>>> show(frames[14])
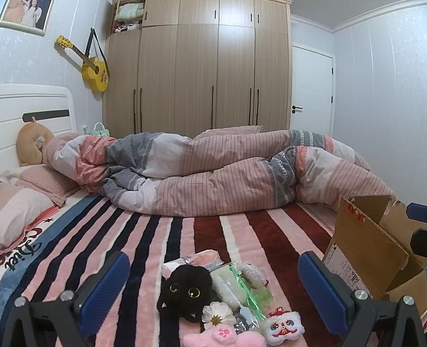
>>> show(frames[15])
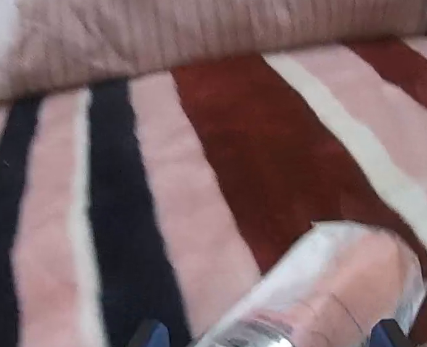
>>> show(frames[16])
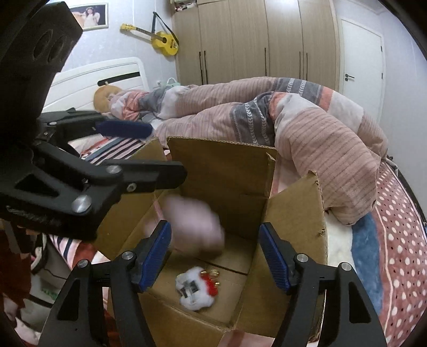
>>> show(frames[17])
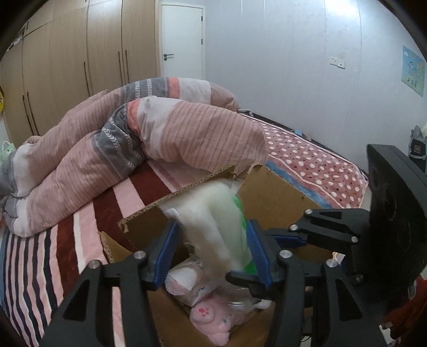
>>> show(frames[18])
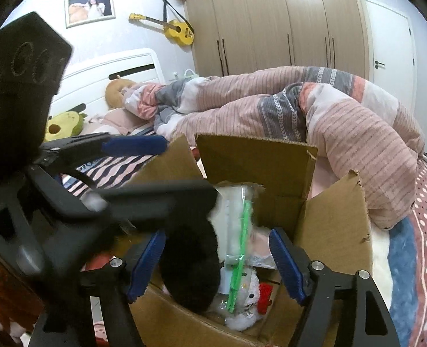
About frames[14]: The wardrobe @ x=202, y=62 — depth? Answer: approximately 1934 millimetres
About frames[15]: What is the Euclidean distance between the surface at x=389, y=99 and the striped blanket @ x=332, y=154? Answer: approximately 82 millimetres
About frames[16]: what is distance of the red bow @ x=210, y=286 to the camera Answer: approximately 183 millimetres
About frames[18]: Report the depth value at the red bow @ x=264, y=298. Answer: approximately 158 millimetres
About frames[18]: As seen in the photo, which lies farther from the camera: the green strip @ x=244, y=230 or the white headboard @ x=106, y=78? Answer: the white headboard
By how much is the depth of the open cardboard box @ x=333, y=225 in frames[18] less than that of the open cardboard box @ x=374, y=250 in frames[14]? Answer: 68 millimetres
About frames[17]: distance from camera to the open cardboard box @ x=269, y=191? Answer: approximately 189 millimetres
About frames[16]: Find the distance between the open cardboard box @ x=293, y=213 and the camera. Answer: approximately 134 millimetres
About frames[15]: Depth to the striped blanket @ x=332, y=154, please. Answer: approximately 201 millimetres
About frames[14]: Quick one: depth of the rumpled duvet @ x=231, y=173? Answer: approximately 623 millimetres
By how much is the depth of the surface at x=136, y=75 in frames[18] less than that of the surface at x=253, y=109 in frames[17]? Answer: 831 millimetres
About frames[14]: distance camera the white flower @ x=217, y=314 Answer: approximately 229 millimetres
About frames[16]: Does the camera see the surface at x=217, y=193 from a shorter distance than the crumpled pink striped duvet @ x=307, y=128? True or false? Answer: true
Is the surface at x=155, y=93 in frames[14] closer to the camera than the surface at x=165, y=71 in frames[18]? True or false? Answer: false
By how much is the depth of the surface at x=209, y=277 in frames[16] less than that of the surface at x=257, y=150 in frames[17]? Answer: 183 millimetres
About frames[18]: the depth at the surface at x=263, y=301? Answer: approximately 155 millimetres
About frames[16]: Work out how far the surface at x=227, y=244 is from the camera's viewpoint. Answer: approximately 261 millimetres
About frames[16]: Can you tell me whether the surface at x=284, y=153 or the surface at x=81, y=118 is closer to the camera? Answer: the surface at x=81, y=118
